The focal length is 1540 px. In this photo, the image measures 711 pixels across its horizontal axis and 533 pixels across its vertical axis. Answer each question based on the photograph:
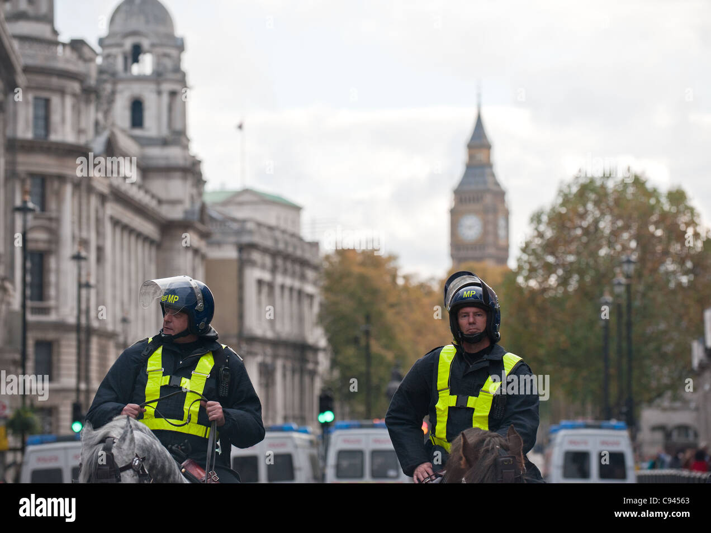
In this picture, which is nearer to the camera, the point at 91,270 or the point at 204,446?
the point at 204,446

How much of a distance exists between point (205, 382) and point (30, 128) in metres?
62.2

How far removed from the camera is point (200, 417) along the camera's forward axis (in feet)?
23.5

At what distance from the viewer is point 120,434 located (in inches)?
234

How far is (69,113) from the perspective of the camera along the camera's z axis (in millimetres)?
68616

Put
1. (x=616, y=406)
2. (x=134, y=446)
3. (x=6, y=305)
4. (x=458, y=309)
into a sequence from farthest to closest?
(x=616, y=406), (x=6, y=305), (x=458, y=309), (x=134, y=446)

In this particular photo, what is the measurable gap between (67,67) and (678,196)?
2812cm

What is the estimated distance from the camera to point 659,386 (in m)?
69.8

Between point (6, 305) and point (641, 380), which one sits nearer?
point (6, 305)

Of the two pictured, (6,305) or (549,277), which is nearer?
(6,305)

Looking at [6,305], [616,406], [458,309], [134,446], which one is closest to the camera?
[134,446]

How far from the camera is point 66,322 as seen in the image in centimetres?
6849

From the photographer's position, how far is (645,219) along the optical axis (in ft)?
225

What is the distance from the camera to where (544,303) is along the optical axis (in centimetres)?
7088

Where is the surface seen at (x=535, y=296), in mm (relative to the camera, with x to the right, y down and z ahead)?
(8315, 1384, 71194)

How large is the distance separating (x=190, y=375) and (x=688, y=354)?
63239 mm

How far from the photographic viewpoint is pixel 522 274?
7151 cm

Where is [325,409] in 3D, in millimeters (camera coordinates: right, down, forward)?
(-603, 2878, 31000)

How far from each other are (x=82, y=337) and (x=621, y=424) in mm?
41853

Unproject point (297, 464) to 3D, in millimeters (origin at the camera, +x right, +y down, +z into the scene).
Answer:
(-1092, 3728, 29030)

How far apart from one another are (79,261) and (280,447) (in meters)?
21.3

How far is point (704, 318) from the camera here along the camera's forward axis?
219 ft
